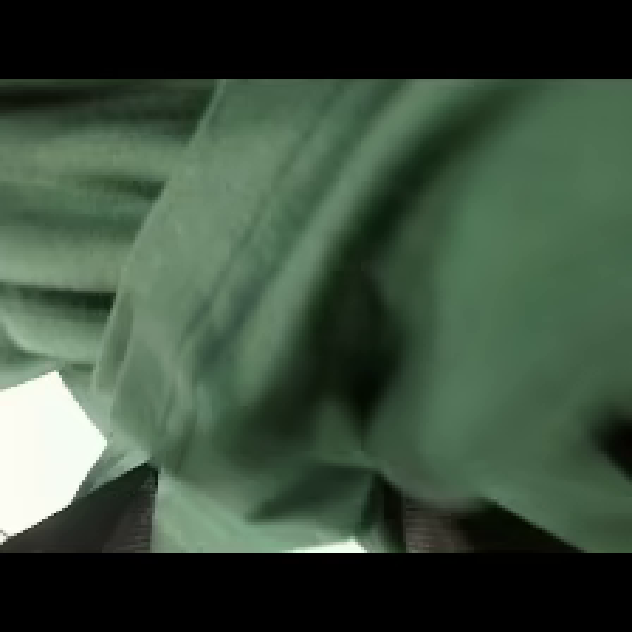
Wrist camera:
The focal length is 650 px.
Pixel 100,500 lies at roughly 0.16 meters from the camera.
